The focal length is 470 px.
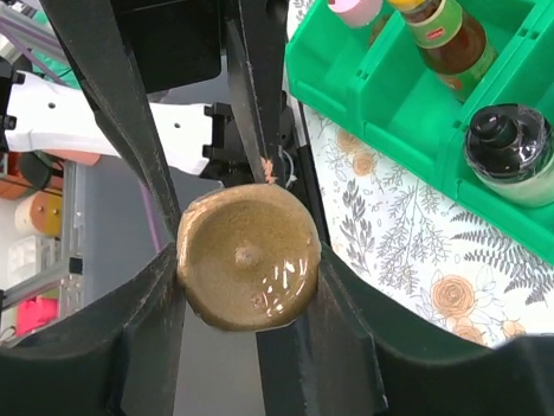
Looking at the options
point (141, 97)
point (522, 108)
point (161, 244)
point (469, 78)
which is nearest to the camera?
point (141, 97)

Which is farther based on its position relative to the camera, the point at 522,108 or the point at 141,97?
the point at 522,108

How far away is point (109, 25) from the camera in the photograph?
137 mm

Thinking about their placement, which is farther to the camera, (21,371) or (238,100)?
(238,100)

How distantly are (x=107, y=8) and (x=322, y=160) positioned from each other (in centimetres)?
45.3

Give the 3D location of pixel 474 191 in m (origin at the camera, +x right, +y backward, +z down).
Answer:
(0.173, -0.416, -0.015)

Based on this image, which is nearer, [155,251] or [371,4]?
[371,4]

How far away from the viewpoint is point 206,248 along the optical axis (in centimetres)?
11.6

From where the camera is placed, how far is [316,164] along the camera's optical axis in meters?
0.58

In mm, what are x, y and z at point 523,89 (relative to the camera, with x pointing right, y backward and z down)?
(210, -401, -101)

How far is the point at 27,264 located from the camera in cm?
213.2

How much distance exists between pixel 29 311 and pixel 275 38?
103.2 cm

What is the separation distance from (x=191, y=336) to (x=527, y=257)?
422 mm

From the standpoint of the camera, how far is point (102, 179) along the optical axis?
0.88 metres

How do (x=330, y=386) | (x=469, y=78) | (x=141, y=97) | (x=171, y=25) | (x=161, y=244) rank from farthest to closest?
(x=161, y=244) > (x=469, y=78) > (x=171, y=25) > (x=141, y=97) > (x=330, y=386)

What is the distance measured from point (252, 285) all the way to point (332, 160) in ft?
1.51

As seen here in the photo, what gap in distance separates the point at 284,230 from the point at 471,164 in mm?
277

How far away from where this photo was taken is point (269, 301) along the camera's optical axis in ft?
0.39

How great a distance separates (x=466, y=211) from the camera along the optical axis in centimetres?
45.9

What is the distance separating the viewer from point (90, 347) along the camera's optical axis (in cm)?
6.3

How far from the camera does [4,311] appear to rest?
102.5 cm

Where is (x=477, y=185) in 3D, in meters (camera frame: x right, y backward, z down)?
(0.177, -0.418, -0.020)

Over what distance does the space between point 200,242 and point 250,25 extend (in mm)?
79
